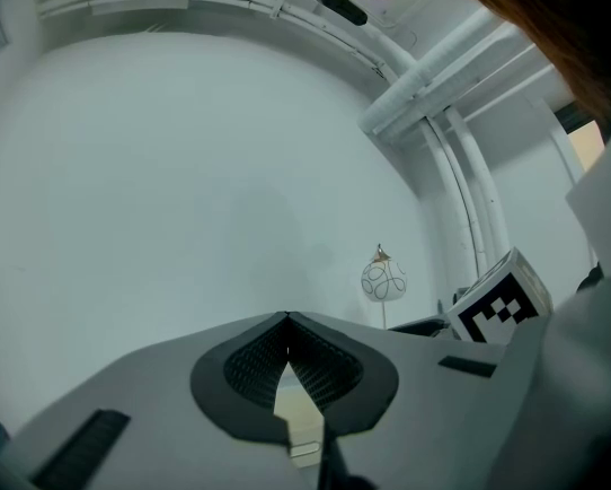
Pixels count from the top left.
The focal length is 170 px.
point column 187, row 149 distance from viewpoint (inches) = 17.3
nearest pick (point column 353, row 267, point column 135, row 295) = point column 135, row 295
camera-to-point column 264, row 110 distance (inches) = 24.5
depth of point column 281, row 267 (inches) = 21.5
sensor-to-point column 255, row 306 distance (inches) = 19.0
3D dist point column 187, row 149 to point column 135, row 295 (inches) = 19.1
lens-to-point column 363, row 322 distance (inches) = 26.8
